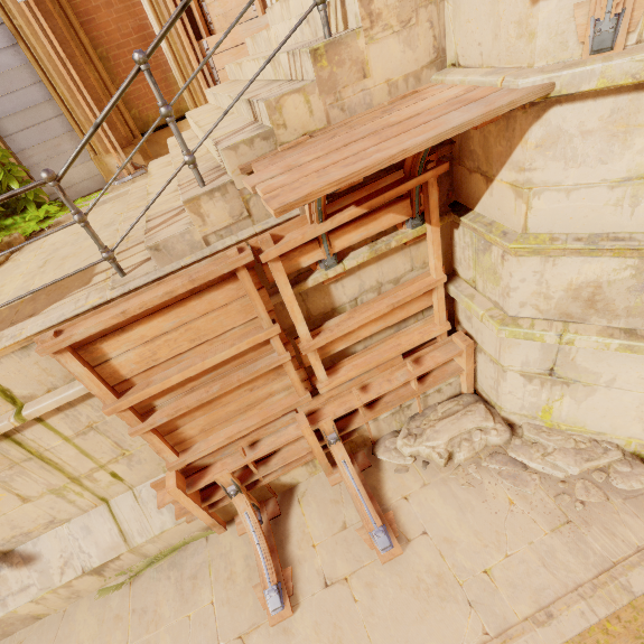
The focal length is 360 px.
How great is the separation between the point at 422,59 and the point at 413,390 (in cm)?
368

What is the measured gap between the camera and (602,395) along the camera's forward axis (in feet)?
13.0

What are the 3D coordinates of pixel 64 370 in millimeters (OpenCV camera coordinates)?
(-2515, 472, 3385)

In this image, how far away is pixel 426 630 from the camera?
3642 millimetres

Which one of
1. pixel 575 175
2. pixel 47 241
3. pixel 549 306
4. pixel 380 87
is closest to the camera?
pixel 575 175

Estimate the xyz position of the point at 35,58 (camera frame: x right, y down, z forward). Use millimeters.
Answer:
(-4988, -4565, 6092)

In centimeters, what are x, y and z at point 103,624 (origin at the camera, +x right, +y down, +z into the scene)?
(-279, 386, 441)

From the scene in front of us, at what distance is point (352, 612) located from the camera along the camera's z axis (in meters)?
3.90

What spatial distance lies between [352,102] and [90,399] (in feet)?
12.7

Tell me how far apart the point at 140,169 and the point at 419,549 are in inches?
320

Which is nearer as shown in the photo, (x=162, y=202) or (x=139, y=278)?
(x=139, y=278)

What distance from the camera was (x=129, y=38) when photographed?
673 cm

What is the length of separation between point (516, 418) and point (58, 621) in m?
6.66

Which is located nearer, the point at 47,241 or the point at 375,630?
the point at 375,630

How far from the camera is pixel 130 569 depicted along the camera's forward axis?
477 cm

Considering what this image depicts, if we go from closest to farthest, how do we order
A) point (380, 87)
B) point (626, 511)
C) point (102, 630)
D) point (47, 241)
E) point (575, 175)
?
point (575, 175) → point (380, 87) → point (626, 511) → point (102, 630) → point (47, 241)

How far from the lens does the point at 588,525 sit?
13.0 feet

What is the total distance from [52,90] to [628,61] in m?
8.31

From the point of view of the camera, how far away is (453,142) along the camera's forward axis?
3620 mm

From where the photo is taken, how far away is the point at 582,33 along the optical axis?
2.28 m

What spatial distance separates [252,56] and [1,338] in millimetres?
4752

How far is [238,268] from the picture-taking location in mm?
3242
